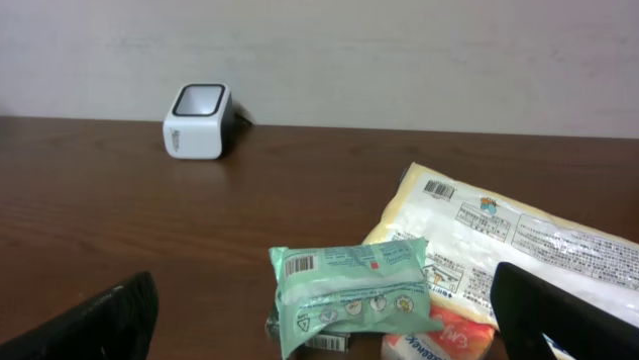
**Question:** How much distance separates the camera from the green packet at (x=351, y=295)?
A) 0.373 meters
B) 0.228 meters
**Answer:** B) 0.228 meters

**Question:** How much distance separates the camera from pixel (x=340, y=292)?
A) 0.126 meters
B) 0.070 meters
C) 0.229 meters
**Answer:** C) 0.229 meters

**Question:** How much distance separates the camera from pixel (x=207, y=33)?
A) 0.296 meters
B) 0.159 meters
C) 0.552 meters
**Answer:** C) 0.552 meters

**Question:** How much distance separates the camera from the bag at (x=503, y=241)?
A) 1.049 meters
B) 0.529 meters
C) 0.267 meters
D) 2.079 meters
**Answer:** C) 0.267 meters

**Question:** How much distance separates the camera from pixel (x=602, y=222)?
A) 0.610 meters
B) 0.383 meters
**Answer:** B) 0.383 meters

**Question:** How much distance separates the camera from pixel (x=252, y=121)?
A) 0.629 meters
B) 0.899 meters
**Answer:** A) 0.629 meters

